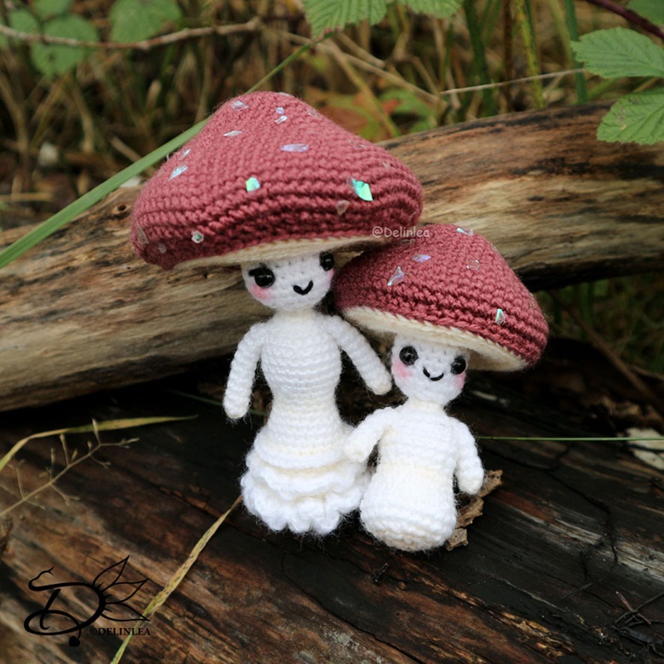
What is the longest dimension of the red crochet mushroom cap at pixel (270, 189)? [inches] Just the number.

3.1

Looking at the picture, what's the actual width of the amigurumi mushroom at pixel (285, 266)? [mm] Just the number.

82

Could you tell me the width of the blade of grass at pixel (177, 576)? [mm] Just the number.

3

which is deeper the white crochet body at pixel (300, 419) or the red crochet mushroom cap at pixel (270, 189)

white crochet body

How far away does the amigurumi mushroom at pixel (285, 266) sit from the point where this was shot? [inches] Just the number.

12.9

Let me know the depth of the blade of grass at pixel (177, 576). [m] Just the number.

0.351

